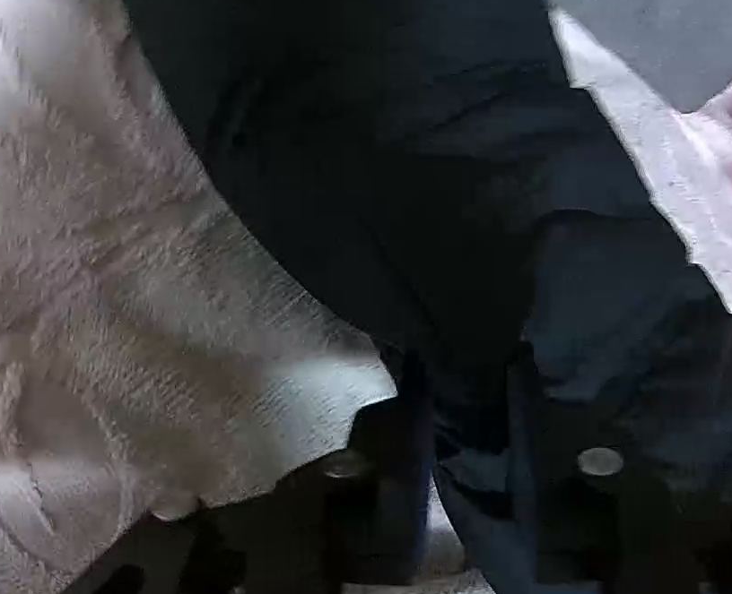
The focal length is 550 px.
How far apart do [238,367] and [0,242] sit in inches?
2.20

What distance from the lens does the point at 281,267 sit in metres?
0.121

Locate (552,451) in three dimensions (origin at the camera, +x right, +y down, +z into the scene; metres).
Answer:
(0.029, 0.026, 0.083)

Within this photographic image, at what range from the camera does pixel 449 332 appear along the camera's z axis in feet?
0.360

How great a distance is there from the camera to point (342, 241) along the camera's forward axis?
0.112 m

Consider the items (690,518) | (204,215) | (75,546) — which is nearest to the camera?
(690,518)

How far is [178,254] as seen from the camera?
0.360 ft

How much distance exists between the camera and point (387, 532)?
7.4cm

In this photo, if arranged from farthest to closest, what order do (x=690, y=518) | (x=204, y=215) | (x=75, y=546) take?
(x=204, y=215) → (x=75, y=546) → (x=690, y=518)

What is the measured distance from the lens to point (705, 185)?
233 mm

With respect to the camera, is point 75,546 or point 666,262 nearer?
point 75,546

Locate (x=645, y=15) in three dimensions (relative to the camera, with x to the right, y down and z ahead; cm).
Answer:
(11.6, -11.8, 18.9)

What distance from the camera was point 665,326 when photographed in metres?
0.125

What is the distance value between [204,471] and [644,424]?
0.100m

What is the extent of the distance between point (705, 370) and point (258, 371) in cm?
11.0

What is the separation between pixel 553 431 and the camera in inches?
3.44

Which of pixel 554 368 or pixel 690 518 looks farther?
pixel 554 368

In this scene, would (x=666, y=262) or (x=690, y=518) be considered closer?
(x=690, y=518)

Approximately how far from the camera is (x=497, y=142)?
11.6 centimetres

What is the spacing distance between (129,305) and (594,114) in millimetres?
119

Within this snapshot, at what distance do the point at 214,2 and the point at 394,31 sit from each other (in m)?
0.042

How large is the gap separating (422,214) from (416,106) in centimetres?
2.4

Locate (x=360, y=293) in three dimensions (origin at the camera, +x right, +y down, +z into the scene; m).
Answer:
(-0.001, -0.001, 0.115)
